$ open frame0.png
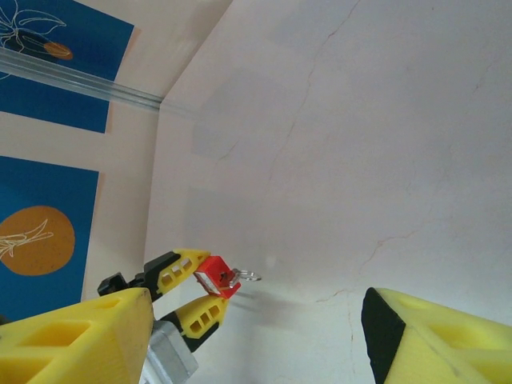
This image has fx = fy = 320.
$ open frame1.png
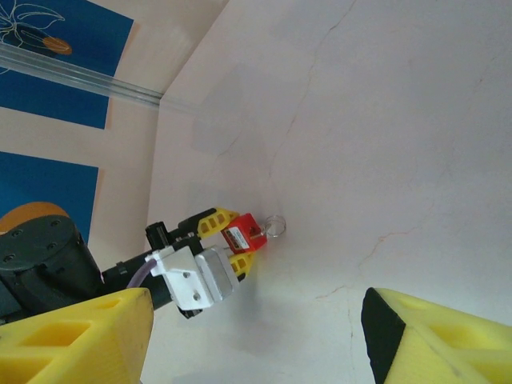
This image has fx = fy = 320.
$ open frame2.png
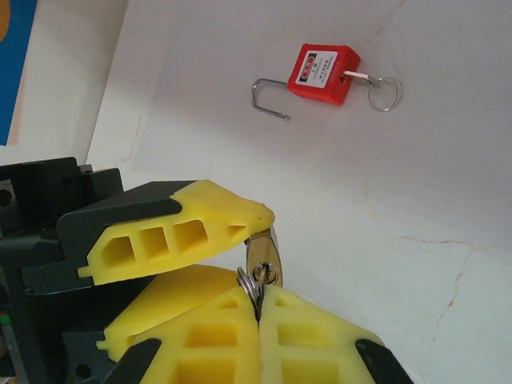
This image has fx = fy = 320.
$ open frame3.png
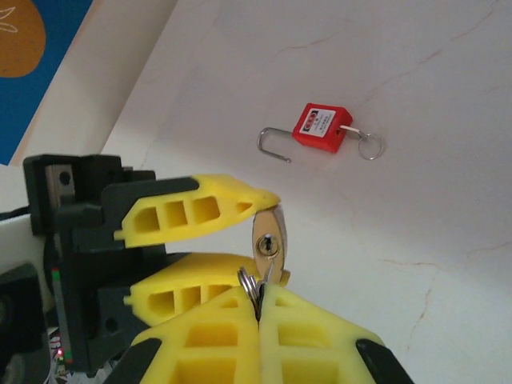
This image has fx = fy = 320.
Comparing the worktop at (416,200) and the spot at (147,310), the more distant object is the worktop at (416,200).
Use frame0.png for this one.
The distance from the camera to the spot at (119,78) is 0.835 metres.
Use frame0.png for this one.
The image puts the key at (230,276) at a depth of 0.297 metres.
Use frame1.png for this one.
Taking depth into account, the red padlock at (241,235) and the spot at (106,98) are 0.726 metres apart.
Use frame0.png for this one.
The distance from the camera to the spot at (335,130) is 0.287 metres.
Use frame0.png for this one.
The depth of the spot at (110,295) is 0.084 metres.
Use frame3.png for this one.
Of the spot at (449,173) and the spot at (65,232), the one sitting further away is the spot at (449,173).
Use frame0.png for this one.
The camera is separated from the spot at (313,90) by 0.323 metres.
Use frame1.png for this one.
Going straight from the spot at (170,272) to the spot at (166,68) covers 0.683 metres.
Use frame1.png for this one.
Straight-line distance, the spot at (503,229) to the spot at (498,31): 0.115 metres.
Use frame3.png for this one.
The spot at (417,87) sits 0.267 metres from the camera.
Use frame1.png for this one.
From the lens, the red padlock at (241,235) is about 0.339 metres away.
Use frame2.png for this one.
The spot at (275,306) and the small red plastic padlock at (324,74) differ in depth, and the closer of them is the spot at (275,306).
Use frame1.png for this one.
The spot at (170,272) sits 0.249 metres from the camera.
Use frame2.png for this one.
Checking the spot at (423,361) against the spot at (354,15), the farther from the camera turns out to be the spot at (354,15).
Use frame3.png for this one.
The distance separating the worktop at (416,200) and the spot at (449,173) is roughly 0.030 metres.
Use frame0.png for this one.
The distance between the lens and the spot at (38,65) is 0.772 metres.
